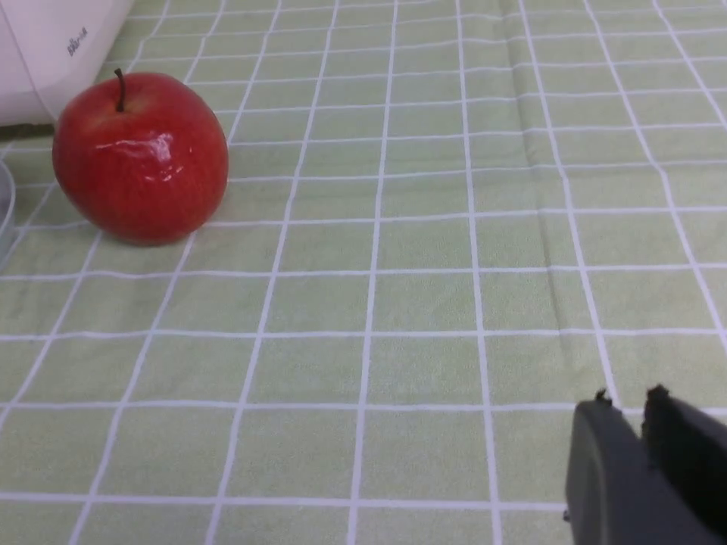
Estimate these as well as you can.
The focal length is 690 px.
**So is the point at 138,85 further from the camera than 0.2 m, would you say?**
yes

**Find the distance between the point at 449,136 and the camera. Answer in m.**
0.397 m

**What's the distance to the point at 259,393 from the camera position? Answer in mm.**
272 mm

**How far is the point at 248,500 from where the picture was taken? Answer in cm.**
23.7 cm

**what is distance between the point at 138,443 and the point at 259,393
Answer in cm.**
4.8 cm

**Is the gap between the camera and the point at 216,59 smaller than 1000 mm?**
yes

